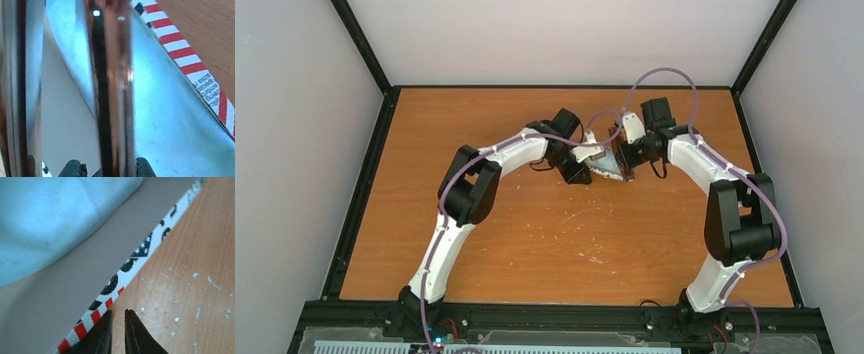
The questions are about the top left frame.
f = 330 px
The point at (x=76, y=33) or the point at (x=180, y=174), which one's closer? Format: JSON
Answer: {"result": "point at (x=180, y=174)"}
Tell me the distance between the camera and the open case seen at (x=189, y=54). Give it in mm. Format: JSON
Answer: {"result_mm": 141}
From where this photo was taken, how far away is the point at (x=179, y=159) (mm)? Format: JSON
Answer: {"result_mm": 156}
Compute the norm of the vector from the point at (x=197, y=174) to the open case seen at (x=189, y=54). Give it in mm. Format: JSON
Answer: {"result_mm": 55}
Which is nearer to us in this shot, the point at (x=225, y=6) or the point at (x=152, y=137)? Format: JSON
Answer: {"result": "point at (x=152, y=137)"}
From where this photo was taken, how far away is the point at (x=197, y=174) (mm)? Format: JSON
Answer: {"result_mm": 153}
Distance of the point at (x=189, y=105) from the lens (mm)? Format: JSON
Answer: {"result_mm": 142}
